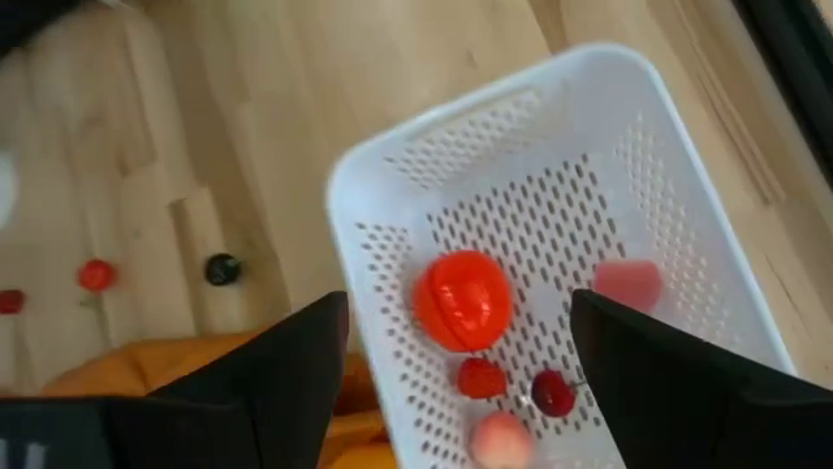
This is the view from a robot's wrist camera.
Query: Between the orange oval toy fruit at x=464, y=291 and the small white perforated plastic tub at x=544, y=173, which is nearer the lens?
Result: Pretty sure it's the orange oval toy fruit.
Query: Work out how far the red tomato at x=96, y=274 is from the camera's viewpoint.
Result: Looks like 13.2 in.
